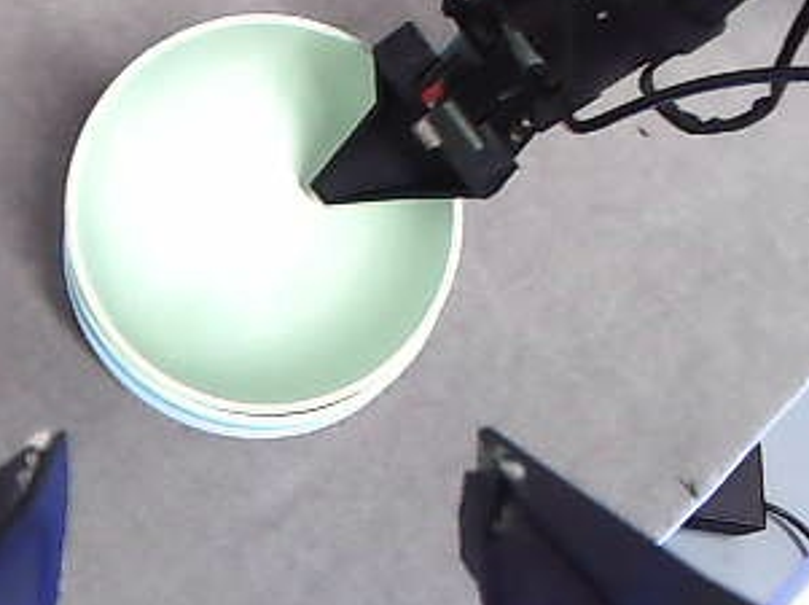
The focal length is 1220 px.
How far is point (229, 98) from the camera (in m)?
0.442
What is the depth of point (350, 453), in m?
0.483
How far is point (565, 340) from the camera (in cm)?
52.2
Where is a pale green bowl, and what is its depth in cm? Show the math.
Location: (245, 294)
Opposite edges: (151, 51), (352, 395)
Size in the image = sqrt((352 - 151)^2 + (395 - 51)^2) = 398 px
Actual size ≈ 13.6 cm
Distance from the camera = focal length * actual size / size in the image = 1220 * 13.6 / 398 = 41.7 cm
